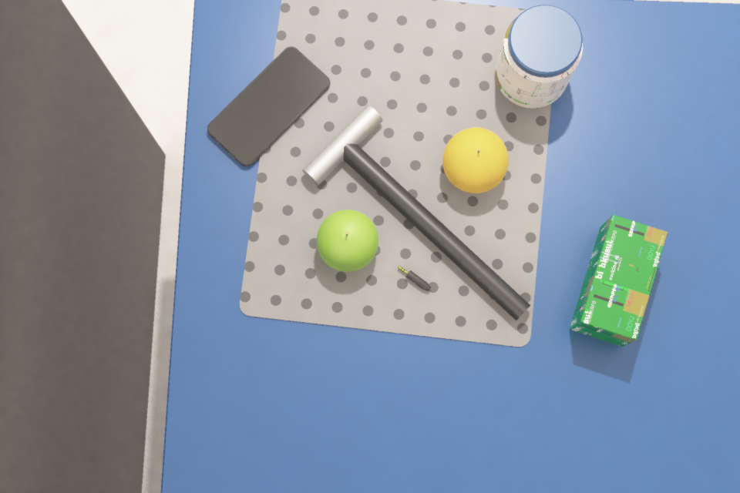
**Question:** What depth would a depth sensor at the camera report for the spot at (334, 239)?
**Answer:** 1.25m.

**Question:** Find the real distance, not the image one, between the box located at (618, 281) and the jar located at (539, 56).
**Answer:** 0.26m.

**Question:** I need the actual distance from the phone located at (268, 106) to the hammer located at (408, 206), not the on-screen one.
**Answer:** 0.21m.

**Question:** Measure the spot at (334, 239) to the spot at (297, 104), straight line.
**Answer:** 0.19m.

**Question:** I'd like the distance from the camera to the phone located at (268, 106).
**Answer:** 1.33m.

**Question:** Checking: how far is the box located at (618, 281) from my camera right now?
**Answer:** 1.23m.

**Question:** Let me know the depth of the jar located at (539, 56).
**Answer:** 1.23m.

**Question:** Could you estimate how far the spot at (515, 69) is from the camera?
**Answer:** 1.25m.

